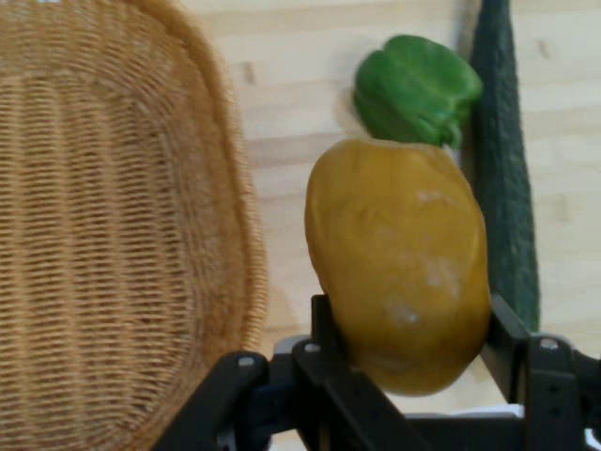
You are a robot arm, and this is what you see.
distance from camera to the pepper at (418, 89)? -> approx. 0.375 metres
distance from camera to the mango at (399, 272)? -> approx. 0.150 metres
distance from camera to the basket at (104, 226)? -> approx. 0.377 metres
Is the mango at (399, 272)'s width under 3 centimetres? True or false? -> false
